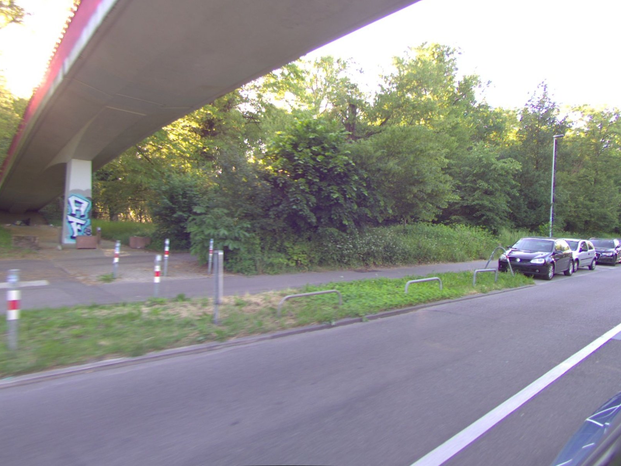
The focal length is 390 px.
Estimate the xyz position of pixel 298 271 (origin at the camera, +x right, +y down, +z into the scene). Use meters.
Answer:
(-0.39, 1.13, 11.81)

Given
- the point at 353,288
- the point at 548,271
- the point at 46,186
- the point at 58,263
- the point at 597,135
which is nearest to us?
the point at 353,288

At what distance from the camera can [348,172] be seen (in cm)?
1293

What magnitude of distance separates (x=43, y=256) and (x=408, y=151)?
13.1 metres

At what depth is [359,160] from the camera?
12.9 m

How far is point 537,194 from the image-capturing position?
2967 centimetres

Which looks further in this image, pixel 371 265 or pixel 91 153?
pixel 91 153

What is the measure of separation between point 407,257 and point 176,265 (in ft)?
31.3

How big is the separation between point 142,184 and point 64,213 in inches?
151

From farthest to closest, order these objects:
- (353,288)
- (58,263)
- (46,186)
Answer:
1. (46,186)
2. (58,263)
3. (353,288)

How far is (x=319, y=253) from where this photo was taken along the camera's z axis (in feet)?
41.7

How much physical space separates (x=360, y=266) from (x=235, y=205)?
4.98 m

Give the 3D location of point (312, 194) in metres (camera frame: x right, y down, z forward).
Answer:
(0.04, -1.13, 11.95)

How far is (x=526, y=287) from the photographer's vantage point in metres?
11.8

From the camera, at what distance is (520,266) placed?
48.1ft

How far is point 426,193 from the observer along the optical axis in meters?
16.2

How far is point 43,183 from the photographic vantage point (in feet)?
81.4

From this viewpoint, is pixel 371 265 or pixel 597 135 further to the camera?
pixel 597 135

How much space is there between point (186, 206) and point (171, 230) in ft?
3.83

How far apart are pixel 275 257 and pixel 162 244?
22.7 feet

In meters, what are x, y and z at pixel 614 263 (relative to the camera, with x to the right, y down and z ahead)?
(17.09, 1.66, 22.75)

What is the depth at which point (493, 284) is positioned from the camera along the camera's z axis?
437 inches

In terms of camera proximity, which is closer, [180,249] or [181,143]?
[180,249]
